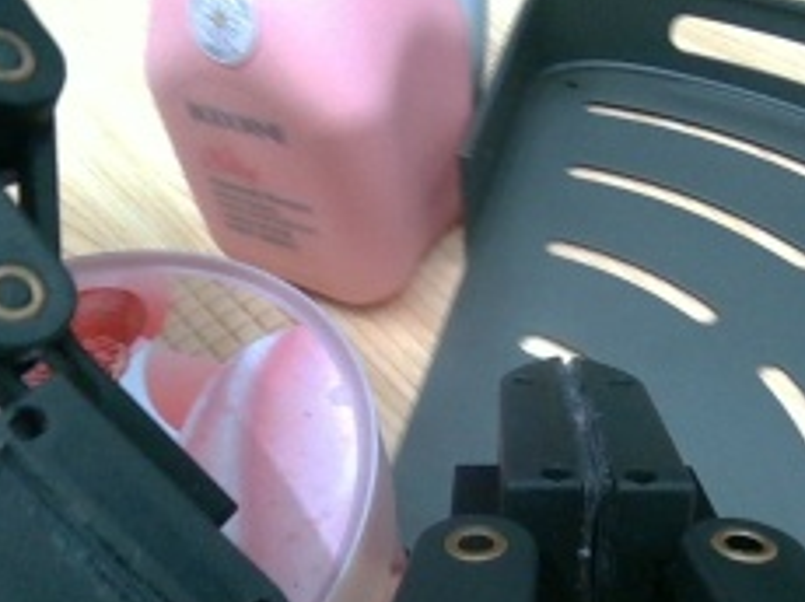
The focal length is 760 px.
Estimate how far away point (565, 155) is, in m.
0.269
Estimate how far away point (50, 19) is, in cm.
34.9
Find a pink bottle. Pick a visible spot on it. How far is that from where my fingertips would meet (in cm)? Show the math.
Where the fingertips would meet: at (549, 435), depth ≈ 11.2 cm
Pink bottle: at (306, 64), depth ≈ 16.6 cm
Forward = object depth - fingertip depth = 16.6 - 11.2 = 5.4 cm
Right of the fingertips ≈ -4.9 cm
Down from the fingertips ≈ -7.8 cm
Distance = √(forward² + right² + down²) = √(5.4² + (-4.9)² + (-7.8)²) = 10.7 cm
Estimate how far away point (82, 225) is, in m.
0.255
